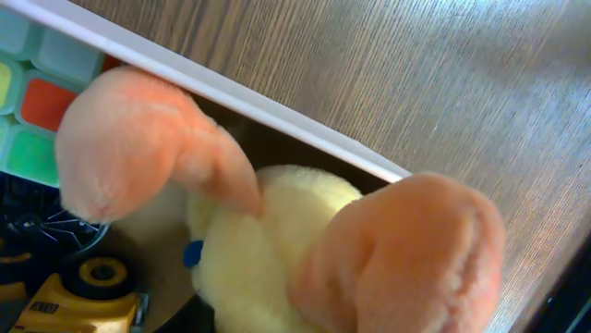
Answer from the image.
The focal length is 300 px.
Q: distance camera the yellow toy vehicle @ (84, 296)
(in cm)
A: 14.5
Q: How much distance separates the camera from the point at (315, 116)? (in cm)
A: 17.4
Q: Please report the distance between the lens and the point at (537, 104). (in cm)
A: 20.2
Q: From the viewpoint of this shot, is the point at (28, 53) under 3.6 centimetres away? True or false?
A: False
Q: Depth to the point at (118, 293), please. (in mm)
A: 154
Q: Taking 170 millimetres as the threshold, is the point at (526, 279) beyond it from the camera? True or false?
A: True
